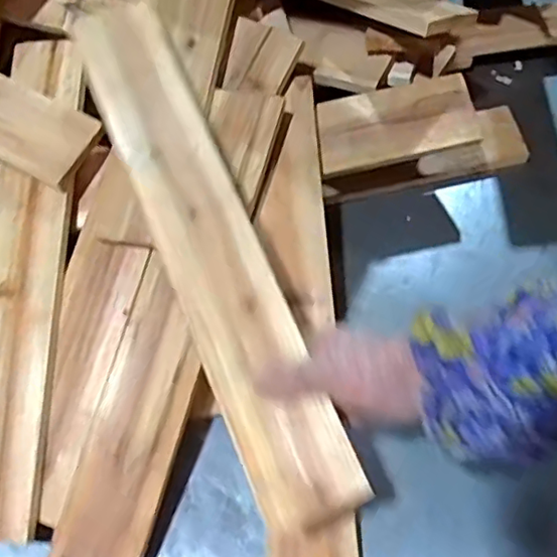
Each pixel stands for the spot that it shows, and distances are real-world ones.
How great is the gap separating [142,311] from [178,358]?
5.4cm

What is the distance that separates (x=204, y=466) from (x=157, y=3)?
1.553ft

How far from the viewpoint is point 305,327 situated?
57.9 centimetres

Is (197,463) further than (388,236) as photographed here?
No

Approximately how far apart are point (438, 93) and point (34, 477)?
0.546 meters

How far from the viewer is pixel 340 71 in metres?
0.683

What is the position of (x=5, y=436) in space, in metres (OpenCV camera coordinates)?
(-0.245, 0.142, 0.552)

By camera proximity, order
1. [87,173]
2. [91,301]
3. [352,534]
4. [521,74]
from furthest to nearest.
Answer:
[521,74] > [87,173] > [91,301] > [352,534]

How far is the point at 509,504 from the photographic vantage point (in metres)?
0.560

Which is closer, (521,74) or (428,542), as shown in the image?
(428,542)

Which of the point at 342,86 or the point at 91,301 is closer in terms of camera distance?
the point at 91,301

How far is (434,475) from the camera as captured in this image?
1.884 ft

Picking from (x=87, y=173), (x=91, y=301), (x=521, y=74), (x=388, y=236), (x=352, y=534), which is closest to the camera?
(x=352, y=534)

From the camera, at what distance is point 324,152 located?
64.0cm

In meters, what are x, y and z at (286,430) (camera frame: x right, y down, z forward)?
(0.006, 0.112, 0.457)

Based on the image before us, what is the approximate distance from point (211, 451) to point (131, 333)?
13.6 cm

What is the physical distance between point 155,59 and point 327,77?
0.681ft

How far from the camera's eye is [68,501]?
0.534 metres

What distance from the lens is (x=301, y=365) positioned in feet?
1.527

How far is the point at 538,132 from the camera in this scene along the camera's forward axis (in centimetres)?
77.1

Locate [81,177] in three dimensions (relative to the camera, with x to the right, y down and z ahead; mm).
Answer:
(-206, -105, 650)

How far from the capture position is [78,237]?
611 mm

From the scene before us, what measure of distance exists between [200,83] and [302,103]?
0.357 ft
